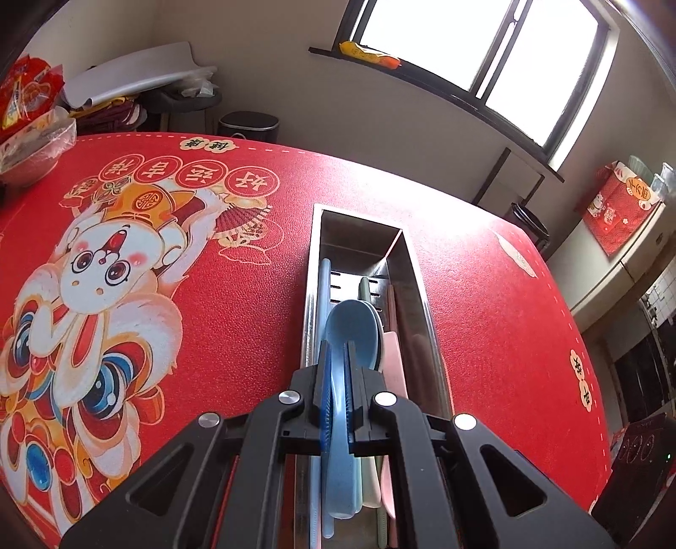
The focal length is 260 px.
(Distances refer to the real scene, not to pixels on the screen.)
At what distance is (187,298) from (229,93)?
109.2 cm

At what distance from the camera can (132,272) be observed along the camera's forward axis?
0.175m

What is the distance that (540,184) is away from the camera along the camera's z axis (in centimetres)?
110.4

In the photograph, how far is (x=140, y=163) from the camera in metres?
0.273

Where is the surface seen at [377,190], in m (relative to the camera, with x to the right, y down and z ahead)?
(0.063, -0.140, 0.380)

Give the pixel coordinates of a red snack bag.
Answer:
(25, 93)

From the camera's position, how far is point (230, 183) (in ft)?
0.952

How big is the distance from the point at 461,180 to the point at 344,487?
1384mm

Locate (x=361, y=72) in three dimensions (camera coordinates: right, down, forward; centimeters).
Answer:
(10.4, -83.9, 79.7)

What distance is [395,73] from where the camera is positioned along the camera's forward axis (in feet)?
2.578

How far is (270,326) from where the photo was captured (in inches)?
7.43

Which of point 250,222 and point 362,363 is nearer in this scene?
point 362,363

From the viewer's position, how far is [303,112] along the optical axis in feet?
3.032

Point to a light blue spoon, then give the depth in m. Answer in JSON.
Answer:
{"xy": [351, 325], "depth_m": 0.177}

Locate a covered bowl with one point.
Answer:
(34,148)

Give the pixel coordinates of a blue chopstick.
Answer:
[323, 279]

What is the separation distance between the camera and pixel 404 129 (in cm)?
98.5

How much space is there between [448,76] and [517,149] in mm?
516

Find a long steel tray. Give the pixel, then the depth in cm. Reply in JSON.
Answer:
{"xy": [418, 279], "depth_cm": 20.9}

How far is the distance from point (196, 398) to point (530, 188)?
169.3 centimetres

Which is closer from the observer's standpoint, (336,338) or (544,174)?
(336,338)
